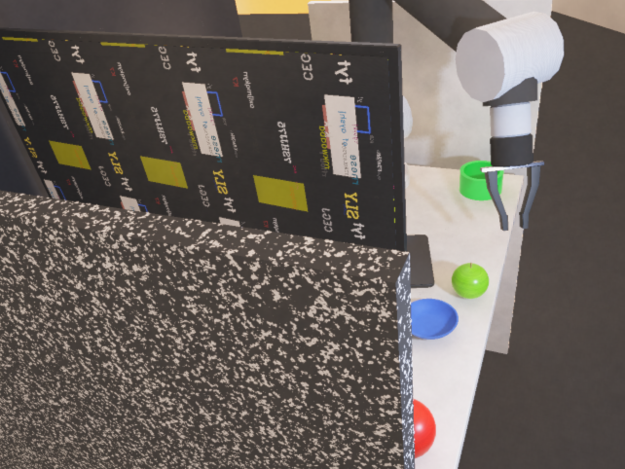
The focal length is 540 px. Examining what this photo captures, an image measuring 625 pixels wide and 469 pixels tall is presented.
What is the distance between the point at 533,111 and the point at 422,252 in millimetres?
443

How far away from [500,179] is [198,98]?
29.46 inches

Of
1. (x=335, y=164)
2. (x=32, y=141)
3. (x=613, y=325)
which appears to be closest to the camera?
(x=335, y=164)

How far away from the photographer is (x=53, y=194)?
843 millimetres

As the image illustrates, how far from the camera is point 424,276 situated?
94.7 centimetres

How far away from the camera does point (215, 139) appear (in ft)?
1.989

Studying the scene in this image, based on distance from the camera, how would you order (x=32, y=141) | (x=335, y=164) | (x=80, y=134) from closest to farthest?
(x=335, y=164)
(x=80, y=134)
(x=32, y=141)

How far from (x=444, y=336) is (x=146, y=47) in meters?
0.565

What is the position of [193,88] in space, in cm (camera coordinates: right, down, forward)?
(-12.5, -15.5, 57.9)

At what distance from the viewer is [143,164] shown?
27.33 inches

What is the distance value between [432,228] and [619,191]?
157.6 centimetres

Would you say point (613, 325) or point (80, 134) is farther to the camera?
point (613, 325)

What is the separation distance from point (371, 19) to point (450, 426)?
0.720 m

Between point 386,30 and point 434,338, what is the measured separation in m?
0.583

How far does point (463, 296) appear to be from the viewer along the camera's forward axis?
0.880 metres

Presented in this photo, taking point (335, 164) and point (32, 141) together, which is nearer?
point (335, 164)

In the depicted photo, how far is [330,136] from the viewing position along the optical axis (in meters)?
0.527

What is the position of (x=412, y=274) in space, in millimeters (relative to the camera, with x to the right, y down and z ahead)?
(179, 72, 956)

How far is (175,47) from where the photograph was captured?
56.0 centimetres

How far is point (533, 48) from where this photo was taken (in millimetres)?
774

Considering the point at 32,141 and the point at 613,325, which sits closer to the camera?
the point at 32,141

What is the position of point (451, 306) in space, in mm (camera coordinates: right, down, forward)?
(224, 117, 858)

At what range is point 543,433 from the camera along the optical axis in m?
1.374
